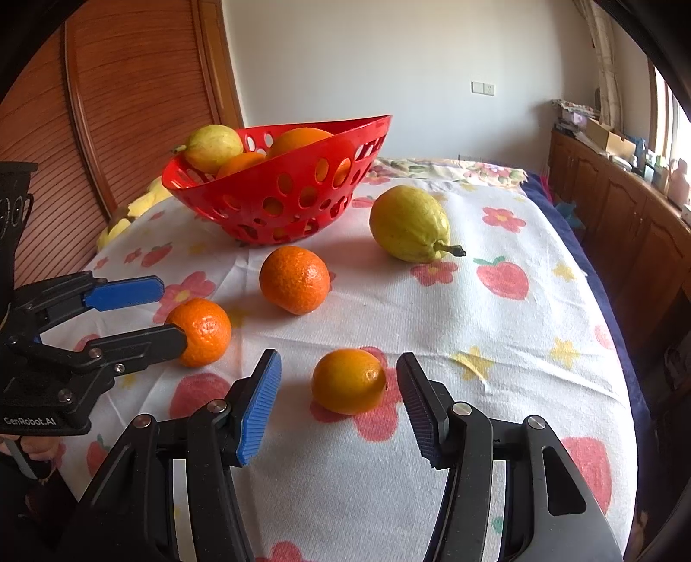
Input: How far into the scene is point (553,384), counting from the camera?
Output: Roughly 11.1 cm.
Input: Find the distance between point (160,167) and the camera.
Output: Around 80.7 cm.
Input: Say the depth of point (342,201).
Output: It's about 23.5 cm away.
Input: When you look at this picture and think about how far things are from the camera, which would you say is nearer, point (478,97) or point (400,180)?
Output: It's point (400,180).
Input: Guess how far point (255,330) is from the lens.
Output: Point (255,330) sits about 17.4 cm away.
